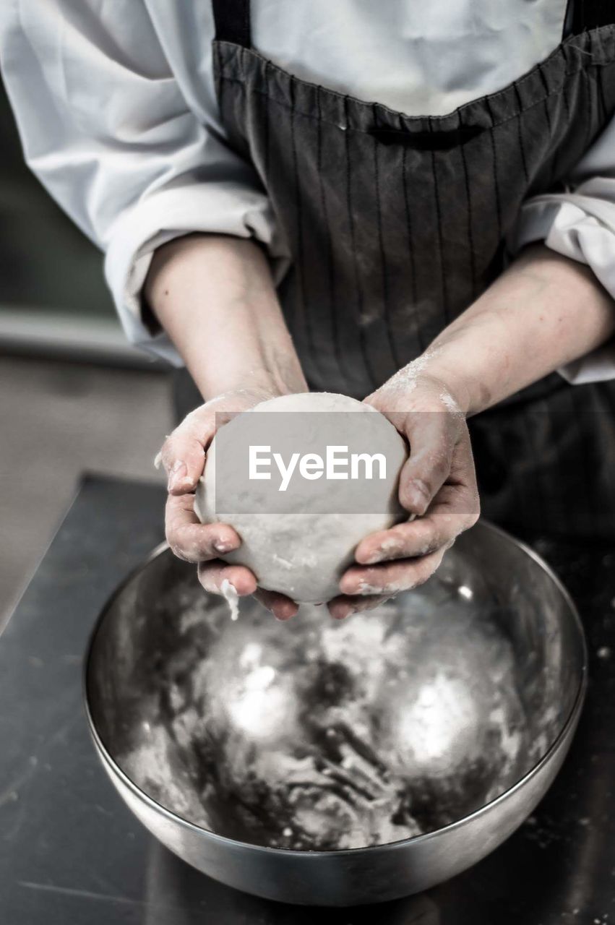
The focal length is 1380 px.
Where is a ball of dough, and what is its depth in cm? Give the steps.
Position in the image: (313, 503)
Edge pixels: (254, 571), (363, 403)
Apparent size = sqrt((363 - 254)**2 + (571 - 403)**2) = 200 px
Real size ~ 12.4 cm
Distance from the camera = focal length * real size / apparent size = 1380 * 12.4 / 200 = 85.6 cm
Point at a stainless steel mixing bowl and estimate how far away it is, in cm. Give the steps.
Position in the image: (340, 722)
Edge pixels: (96, 747), (581, 699)
Apparent size = sqrt((581 - 96)**2 + (747 - 699)**2) = 487 px
Real size ~ 33.5 cm
Distance from the camera = focal length * real size / apparent size = 1380 * 33.5 / 487 = 94.9 cm
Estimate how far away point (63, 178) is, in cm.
109.4
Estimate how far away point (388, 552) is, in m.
0.810
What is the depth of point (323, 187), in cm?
102.8
